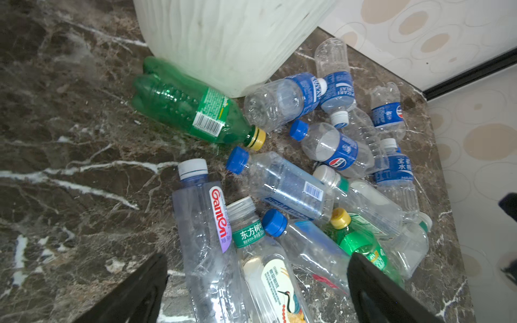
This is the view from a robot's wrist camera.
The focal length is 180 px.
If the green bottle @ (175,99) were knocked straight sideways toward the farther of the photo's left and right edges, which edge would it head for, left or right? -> right
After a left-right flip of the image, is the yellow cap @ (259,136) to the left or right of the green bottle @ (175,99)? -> left
